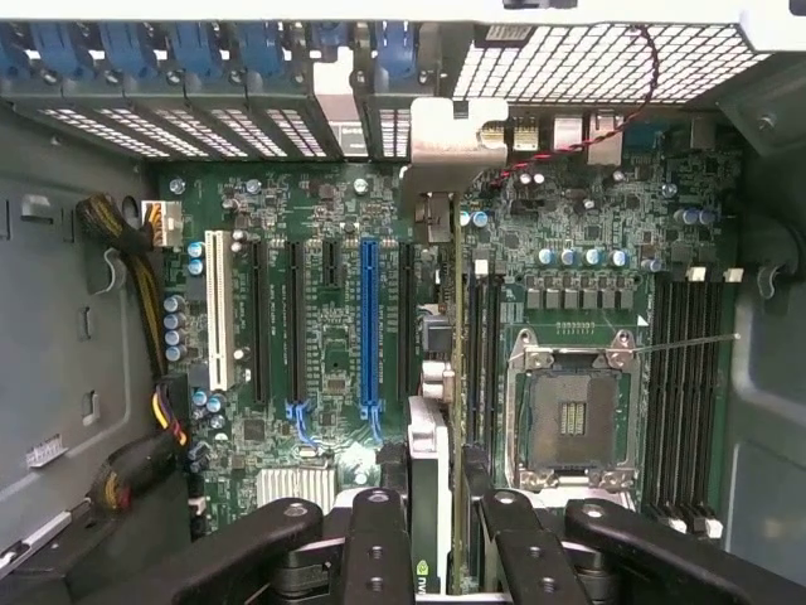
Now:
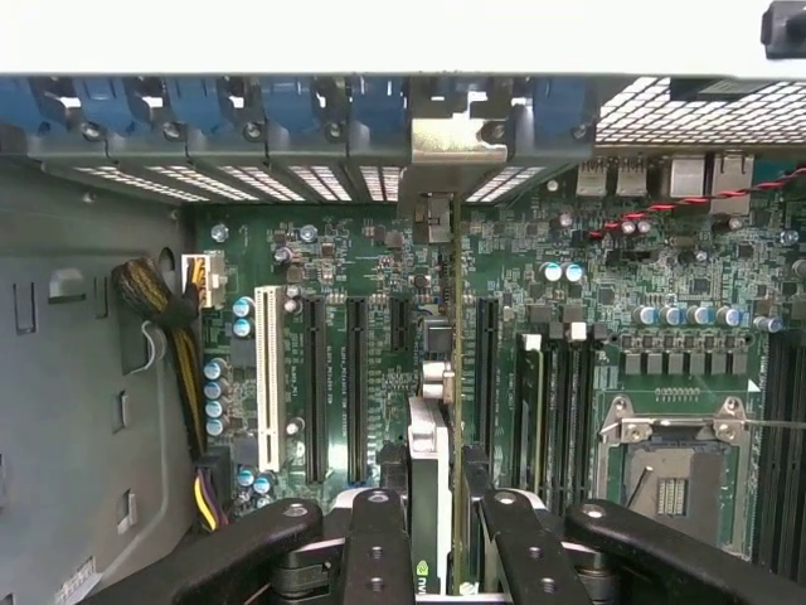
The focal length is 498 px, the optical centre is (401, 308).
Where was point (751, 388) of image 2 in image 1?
[640, 323]
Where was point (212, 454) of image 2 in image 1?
[171, 376]
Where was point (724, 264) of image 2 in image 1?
[614, 213]
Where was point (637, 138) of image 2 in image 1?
[520, 97]
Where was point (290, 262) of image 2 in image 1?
[238, 212]
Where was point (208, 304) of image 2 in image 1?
[164, 243]
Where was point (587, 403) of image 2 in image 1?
[495, 334]
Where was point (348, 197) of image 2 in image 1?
[284, 153]
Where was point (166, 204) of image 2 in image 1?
[129, 158]
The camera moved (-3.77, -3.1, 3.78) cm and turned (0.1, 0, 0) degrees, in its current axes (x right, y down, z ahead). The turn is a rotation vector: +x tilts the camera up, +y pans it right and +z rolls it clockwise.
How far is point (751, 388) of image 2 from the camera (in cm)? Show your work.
Same point in image 1: (640, 323)
Lens distortion: small
Corrected for the turn = (640, 323) rotated by (-0.1, 0, 0) degrees = (640, 324)
Disparity in x = 640 - 751 = -111 px
Pixels from centre = 640 - 401 = 239 px
Depth = (focal length * move right - pixels from centre * move ahead) / disparity = (498 * (-3.77) - 239 * 3.78) / (-111) = (-1877.46 - 903.42) / (-111) = -2780.88 / (-111) = 25.1 cm
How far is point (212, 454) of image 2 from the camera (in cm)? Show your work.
Same point in image 1: (171, 376)
Lens distortion: small
Corrected for the turn = (171, 376) rotated by (-0.1, 0, 0) degrees = (171, 377)
Disparity in y = 377 - 454 = -77 px
Pixels from centre = 377 - 308 = 69 px
Depth = (focal length * move down - pixels from centre * move ahead) / disparity = (498 * (-3.1) - 69 * 3.78) / (-77) = (-1543.8 - 260.82) / (-77) = -1804.62 / (-77) = 23.4 cm
